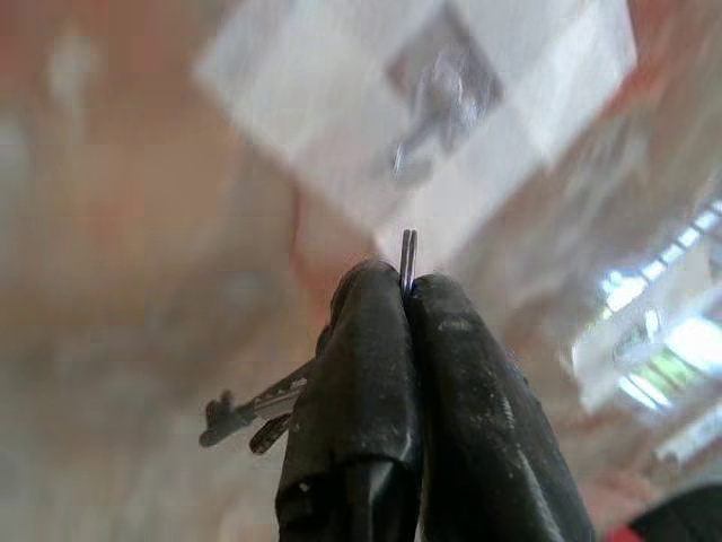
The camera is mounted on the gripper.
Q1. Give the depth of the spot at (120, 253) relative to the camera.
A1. Somewhere near 11.5 cm.

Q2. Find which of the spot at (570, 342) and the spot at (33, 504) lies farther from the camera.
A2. The spot at (570, 342) is the more distant one.

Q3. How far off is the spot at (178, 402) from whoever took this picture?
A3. I'd say 15.0 cm.

